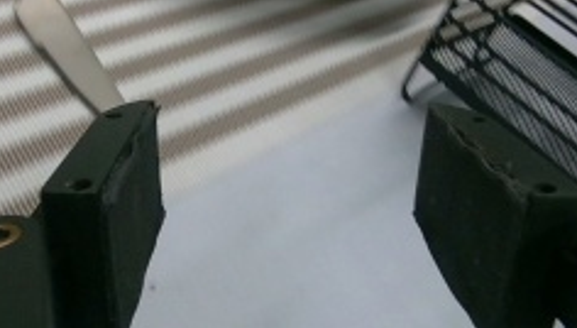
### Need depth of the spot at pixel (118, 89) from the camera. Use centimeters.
21.4 centimeters

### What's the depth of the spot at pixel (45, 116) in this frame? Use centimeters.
19.7 centimeters

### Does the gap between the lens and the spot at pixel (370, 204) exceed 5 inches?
yes

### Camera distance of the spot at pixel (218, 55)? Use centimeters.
24.3 centimeters

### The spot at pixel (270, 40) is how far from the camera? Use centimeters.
25.8 centimeters

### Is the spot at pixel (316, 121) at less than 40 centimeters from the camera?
yes

